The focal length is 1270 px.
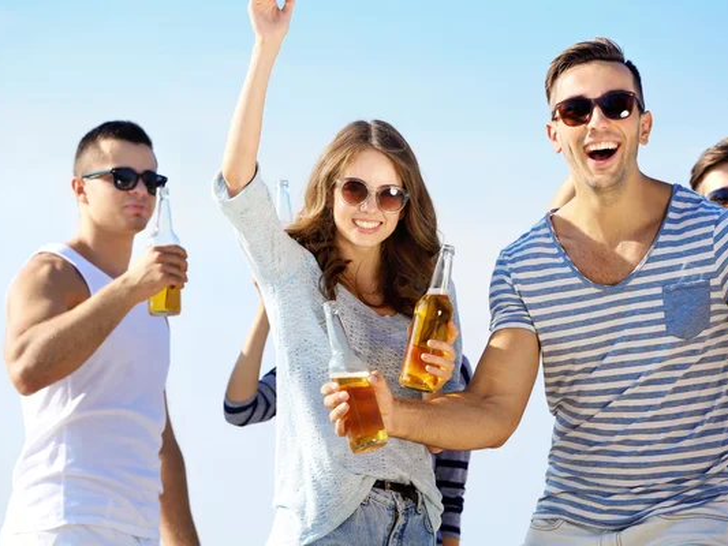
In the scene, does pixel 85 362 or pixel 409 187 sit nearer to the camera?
pixel 409 187

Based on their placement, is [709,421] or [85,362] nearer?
[709,421]

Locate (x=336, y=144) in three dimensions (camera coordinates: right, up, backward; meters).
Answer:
(-0.11, 0.54, -5.29)

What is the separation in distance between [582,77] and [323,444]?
1827 millimetres

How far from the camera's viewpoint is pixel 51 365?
6.38m

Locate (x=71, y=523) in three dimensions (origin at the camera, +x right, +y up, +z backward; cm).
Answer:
(-144, -123, -627)

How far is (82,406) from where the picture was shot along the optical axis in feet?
21.6

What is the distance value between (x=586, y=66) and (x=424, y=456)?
1.72 m

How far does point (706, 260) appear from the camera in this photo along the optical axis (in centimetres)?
480

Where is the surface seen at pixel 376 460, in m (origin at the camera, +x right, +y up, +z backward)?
(0.05, -0.69, -4.68)

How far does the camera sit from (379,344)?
4.94m

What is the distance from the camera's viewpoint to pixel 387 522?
4.66m

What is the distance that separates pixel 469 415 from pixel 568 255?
2.50ft

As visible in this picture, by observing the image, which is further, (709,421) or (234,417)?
(234,417)

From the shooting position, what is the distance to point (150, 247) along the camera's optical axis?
6.32m

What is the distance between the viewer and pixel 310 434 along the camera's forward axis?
15.4ft

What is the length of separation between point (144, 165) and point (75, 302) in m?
1.15

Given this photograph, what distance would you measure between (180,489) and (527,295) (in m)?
3.13

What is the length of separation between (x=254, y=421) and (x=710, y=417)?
2626 mm

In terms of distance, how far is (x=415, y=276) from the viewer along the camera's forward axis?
5.28 m

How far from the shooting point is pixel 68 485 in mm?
6419
